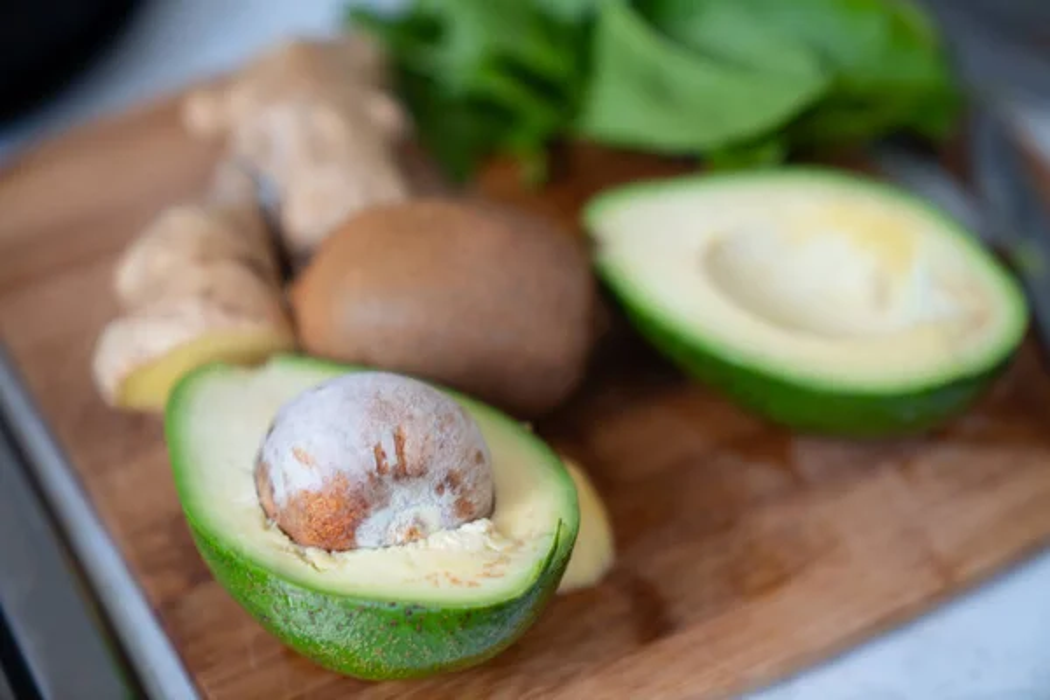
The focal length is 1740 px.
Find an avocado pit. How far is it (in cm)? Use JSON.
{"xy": [373, 464], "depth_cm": 31.3}
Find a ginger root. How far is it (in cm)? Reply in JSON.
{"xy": [310, 132], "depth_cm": 41.4}
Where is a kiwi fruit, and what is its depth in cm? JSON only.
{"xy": [455, 300], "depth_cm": 35.8}
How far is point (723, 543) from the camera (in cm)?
36.1
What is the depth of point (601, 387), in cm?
39.6
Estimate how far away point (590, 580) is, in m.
0.350
